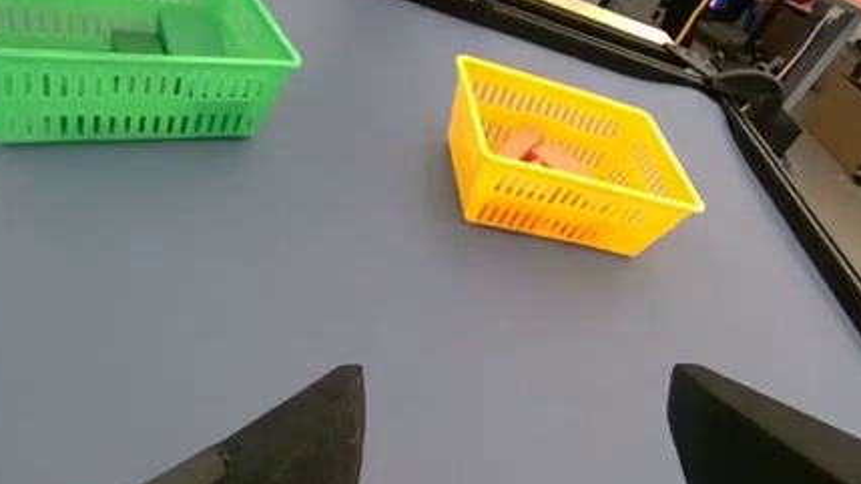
Question: Compared with the spot now at the image centre, does the yellow tray located at column 609, row 211 slip out of the picture later or earlier when the camera turns left?
(A) earlier (B) later
Answer: A

Question: When adding a border on one side to centre the green cube block located at column 185, row 27, which side is left without a border, left or right?
(A) left (B) right
Answer: B

Question: Suppose the image were accidentally flipped top-to-bottom. On which side of centre would the yellow tray located at column 609, row 211 then be, right or left?
(A) left (B) right
Answer: B

